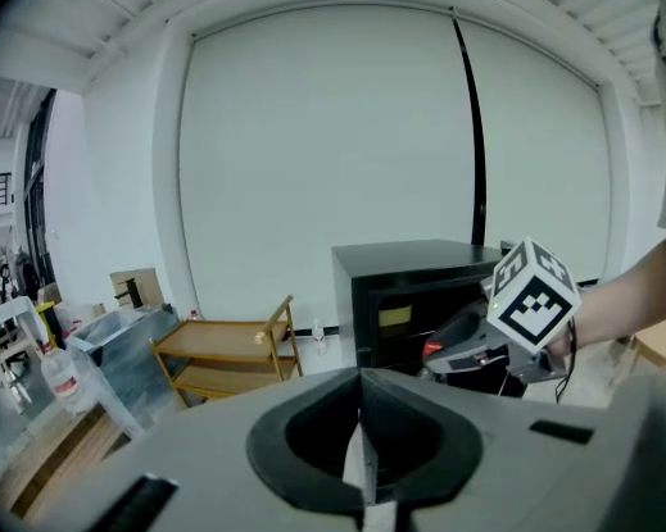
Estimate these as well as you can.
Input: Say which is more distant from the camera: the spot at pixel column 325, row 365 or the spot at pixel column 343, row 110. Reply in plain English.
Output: The spot at pixel column 325, row 365 is further away.
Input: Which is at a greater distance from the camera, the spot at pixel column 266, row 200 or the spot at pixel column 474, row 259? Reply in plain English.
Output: The spot at pixel column 266, row 200 is deeper.
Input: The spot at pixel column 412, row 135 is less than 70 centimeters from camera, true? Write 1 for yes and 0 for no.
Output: 0
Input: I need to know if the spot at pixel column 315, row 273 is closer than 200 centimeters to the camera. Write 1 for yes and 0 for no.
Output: 1
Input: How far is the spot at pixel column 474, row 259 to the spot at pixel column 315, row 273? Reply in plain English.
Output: 87.5 centimeters
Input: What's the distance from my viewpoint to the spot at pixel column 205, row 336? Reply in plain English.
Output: It's roughly 85.4 centimeters from the lens.
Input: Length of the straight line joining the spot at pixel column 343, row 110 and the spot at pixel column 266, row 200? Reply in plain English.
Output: 62.3 centimeters or so.
